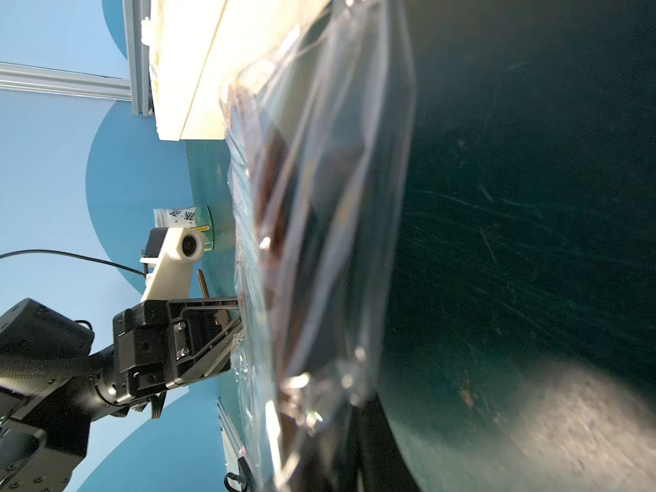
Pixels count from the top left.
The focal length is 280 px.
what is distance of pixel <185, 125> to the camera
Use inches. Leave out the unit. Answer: 10.6
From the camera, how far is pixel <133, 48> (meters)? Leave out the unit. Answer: 0.449
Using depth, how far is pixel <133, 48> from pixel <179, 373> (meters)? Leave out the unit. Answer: 0.500
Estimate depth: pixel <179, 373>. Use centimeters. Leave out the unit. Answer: 22.0
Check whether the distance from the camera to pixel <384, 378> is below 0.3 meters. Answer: yes
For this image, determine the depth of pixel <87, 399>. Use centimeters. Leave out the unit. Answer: 24.2
